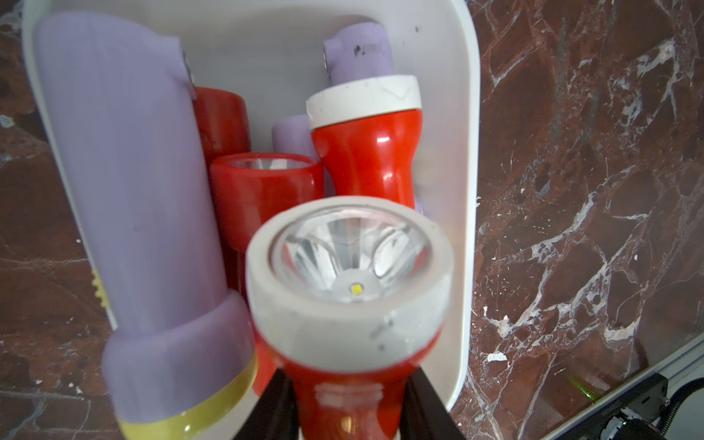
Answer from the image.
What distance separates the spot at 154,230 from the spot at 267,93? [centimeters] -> About 10 centimeters apart.
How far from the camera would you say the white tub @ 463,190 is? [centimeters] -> Its depth is about 13 centimeters.
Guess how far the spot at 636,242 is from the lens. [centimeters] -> The spot at 636,242 sits about 28 centimeters away.
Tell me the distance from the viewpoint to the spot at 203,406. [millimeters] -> About 81 millimeters.
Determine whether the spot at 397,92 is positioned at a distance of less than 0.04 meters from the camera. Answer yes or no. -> No.
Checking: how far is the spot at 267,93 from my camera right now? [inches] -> It's roughly 6 inches from the lens.
